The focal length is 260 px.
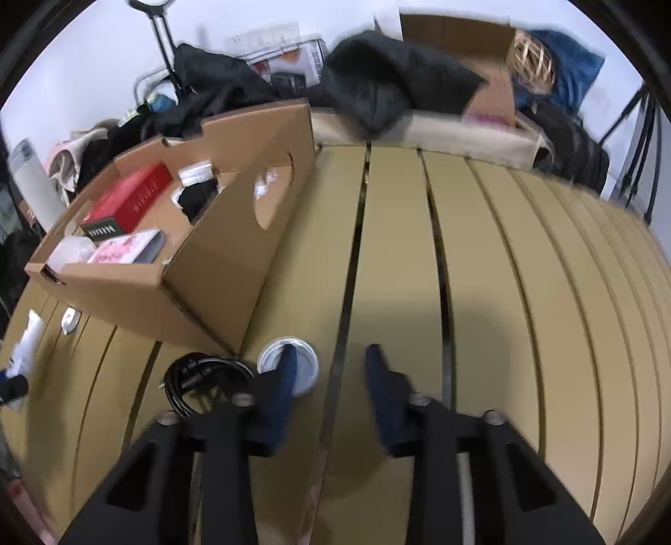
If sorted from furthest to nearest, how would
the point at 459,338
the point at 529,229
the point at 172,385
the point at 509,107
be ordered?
the point at 509,107 → the point at 529,229 → the point at 459,338 → the point at 172,385

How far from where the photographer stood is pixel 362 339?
13.5 cm

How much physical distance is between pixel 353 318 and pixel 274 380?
6.5 cm

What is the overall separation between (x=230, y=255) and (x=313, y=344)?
63 mm

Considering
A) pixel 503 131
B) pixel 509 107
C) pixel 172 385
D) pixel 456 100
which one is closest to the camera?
pixel 172 385

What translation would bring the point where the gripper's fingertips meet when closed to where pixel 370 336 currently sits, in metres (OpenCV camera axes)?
(0.020, -0.009, 0.007)

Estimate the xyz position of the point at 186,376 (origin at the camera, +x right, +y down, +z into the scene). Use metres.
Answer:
(-0.076, 0.048, 0.114)

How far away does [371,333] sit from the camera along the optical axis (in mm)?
137

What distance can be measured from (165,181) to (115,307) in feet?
0.738

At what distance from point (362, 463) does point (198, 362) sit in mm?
95

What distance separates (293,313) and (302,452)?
0.078 m

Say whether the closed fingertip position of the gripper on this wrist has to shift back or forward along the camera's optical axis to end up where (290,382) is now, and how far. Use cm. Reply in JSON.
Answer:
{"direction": "back", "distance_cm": 3.1}

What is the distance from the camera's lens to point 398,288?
15.2cm

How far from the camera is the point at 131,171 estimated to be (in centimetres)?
26.1

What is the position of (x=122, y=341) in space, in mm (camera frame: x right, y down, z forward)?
(-158, 43, 144)

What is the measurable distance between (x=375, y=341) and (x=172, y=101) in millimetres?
919

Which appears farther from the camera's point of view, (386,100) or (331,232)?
(386,100)

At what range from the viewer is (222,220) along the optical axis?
109 millimetres

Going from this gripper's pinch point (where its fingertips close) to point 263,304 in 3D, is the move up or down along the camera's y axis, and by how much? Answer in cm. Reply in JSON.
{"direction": "up", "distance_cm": 2.4}

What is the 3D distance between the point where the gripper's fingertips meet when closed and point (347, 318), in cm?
2.6

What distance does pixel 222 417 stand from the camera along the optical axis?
0.226ft

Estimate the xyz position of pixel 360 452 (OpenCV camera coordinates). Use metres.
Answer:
(0.013, 0.077, 0.100)

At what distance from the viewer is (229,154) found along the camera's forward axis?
24.5 cm

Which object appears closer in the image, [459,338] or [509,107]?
[459,338]

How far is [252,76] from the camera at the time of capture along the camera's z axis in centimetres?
48.0

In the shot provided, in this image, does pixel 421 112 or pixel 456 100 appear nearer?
pixel 456 100

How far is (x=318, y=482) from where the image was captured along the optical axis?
93 millimetres
